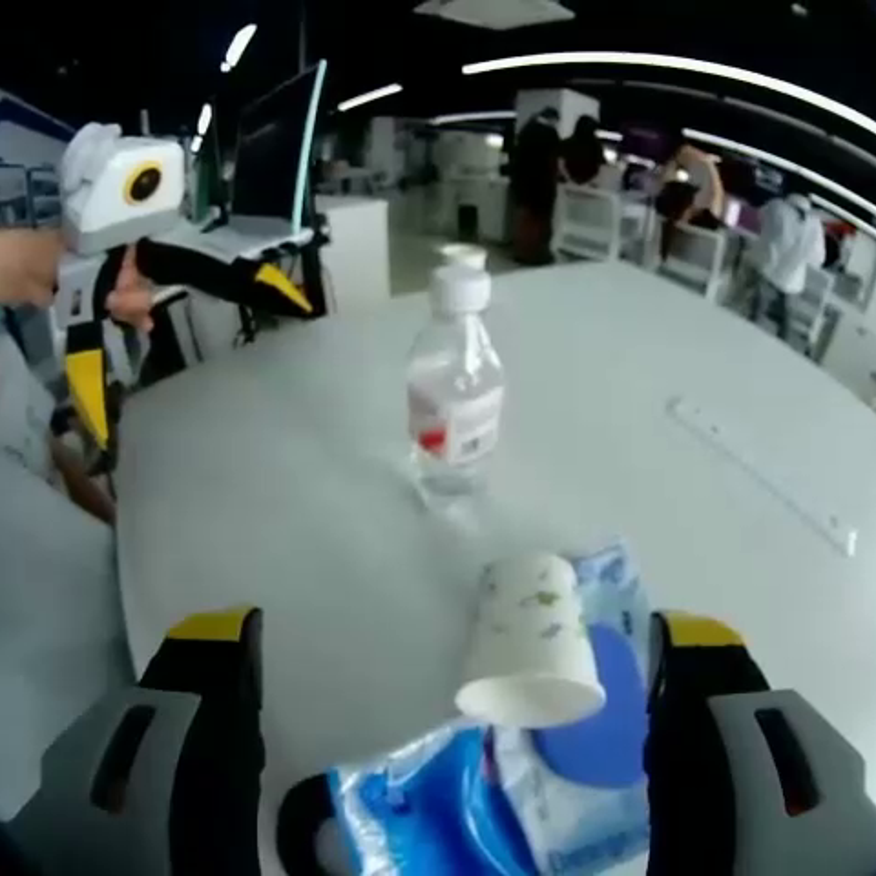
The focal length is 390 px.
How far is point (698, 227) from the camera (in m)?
1.694
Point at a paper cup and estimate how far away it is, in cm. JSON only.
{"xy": [531, 676], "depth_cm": 13.4}
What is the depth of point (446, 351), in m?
0.209
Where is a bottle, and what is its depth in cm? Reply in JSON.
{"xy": [455, 365], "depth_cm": 21.0}
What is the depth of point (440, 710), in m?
0.186
